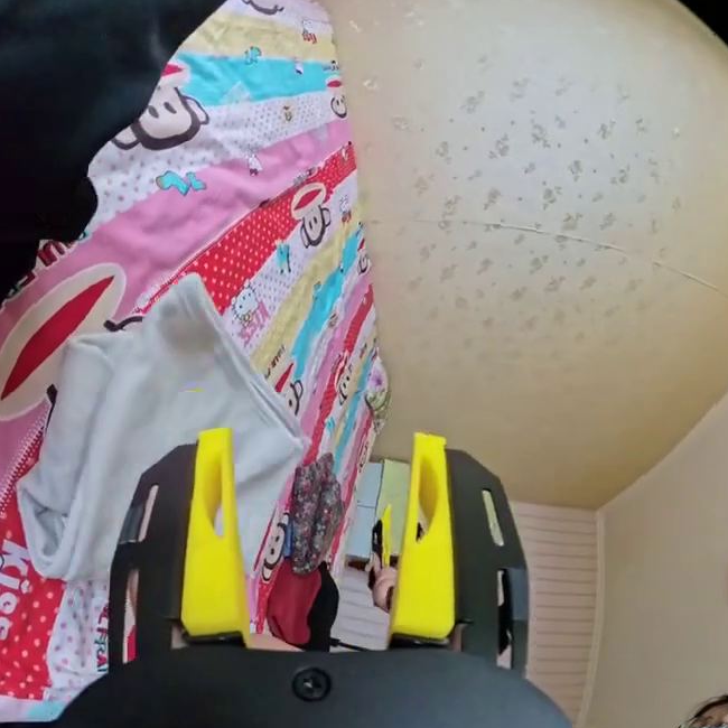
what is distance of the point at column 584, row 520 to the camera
~111.4 in

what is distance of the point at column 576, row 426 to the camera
~77.3 in

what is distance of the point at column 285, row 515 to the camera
~31.0 in

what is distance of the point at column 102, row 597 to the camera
~8.7 in

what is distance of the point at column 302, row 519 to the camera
~31.2 in

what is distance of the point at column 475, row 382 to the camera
~75.0 in

